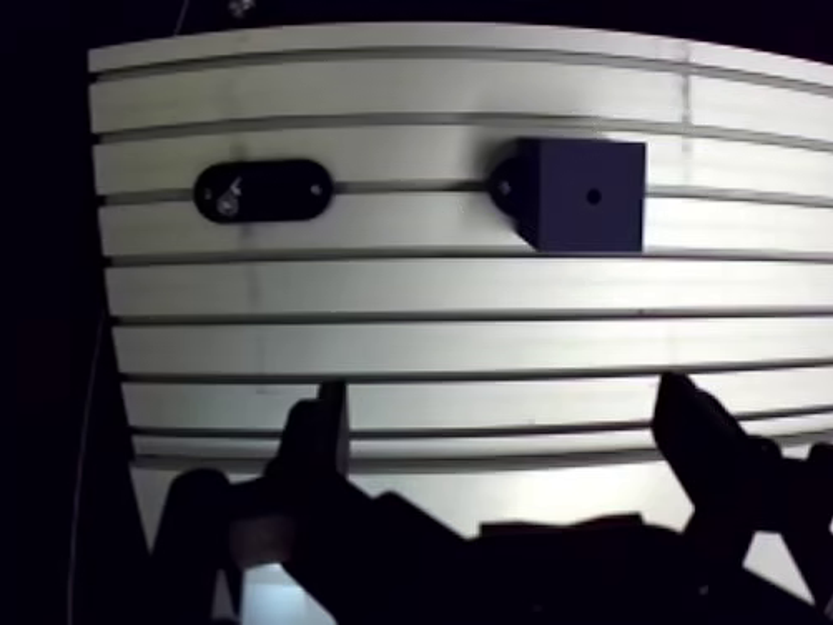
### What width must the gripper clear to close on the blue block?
75mm, roughly.

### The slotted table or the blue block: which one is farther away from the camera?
The slotted table is farther.

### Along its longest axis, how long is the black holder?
Maybe 106mm.

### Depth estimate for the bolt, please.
420mm or so.

